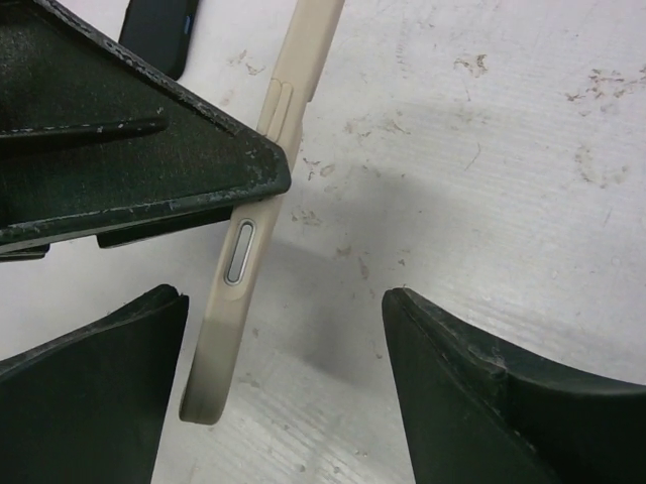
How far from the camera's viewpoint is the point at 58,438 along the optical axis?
0.221 feet

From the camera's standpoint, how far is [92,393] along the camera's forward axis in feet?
0.260

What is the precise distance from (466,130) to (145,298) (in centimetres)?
19.9

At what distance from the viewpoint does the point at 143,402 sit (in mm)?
107

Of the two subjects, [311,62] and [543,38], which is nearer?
[311,62]

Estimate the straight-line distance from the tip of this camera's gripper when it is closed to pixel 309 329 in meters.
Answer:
0.095

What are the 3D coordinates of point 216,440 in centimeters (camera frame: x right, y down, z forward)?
(-5.8, 10.8, 23.4)

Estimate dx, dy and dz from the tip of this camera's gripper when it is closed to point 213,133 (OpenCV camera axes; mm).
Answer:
(-15, -47, -35)

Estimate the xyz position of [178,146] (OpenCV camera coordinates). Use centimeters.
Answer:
(-3.8, -2.5, 11.1)

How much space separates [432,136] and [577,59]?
84 millimetres

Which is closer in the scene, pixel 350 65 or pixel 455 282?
pixel 455 282

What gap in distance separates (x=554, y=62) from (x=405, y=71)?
82 mm

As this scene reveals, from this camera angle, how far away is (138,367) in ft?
0.339

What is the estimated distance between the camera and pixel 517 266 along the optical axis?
21.5 cm

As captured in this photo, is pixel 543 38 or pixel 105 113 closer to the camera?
pixel 105 113

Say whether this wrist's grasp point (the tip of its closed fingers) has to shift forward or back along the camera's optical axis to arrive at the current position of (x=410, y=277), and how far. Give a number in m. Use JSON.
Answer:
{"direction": "forward", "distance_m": 0.082}

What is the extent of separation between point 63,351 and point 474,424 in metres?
0.079

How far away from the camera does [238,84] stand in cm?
32.6

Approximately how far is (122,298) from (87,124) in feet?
0.703

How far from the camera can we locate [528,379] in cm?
7.2

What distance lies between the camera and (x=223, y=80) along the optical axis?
332 mm

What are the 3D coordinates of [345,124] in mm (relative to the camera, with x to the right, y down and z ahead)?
(14, -74, 279)

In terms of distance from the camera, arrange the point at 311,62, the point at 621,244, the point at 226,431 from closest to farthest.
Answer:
the point at 311,62, the point at 621,244, the point at 226,431

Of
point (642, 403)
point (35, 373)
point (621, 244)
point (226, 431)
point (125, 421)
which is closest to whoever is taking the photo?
point (642, 403)

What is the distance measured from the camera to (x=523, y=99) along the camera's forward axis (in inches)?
9.64

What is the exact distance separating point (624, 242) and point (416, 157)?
0.107 meters

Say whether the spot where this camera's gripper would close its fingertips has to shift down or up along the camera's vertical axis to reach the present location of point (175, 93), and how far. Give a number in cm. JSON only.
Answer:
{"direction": "up", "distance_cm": 5.6}
